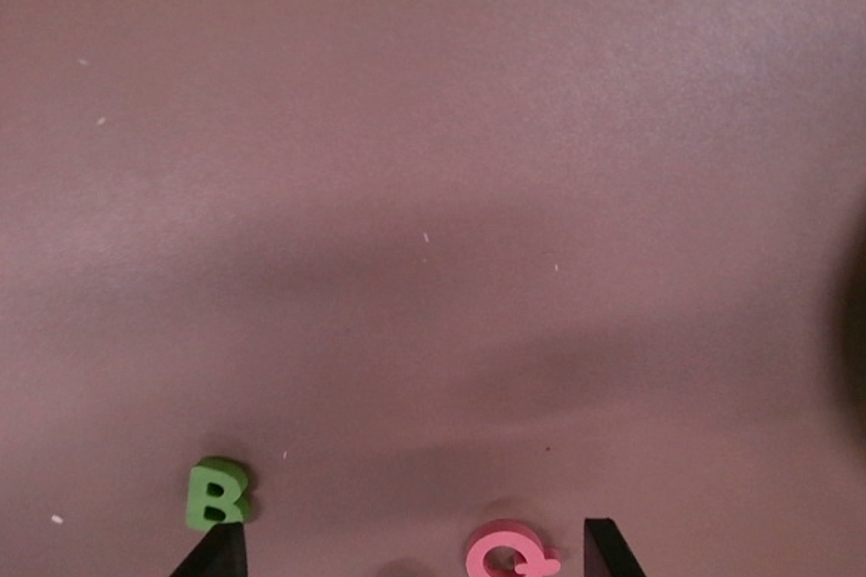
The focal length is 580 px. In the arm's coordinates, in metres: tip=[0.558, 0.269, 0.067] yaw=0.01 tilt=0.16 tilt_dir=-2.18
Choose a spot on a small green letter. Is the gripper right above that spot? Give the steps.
Small green letter: pixel (217, 500)
Spot straight below the gripper: (440, 426)
Offset right in the picture: about -0.094 m
Offset up in the picture: about -0.034 m
Picture right, in the arm's axes = (cos(yaw), sin(yaw)) = (cos(0.01), sin(0.01)) = (1.000, 0.010)
Picture up, in the arm's axes = (-sin(yaw), cos(yaw)) = (-0.010, 1.000)
Move = offset right * picture right + offset up * picture up = -0.094 * (1.000, 0.010) + (-0.034) * (-0.010, 1.000) = (-0.094, -0.035) m
Target = tip + move = (0.558, 0.269) + (-0.094, -0.035) = (0.464, 0.234) m
Length of the move = sqrt((-0.094)^2 + (-0.035)^2) = 0.100 m
Lined up (within 0.02 m)? 0.100 >= 0.02, so no
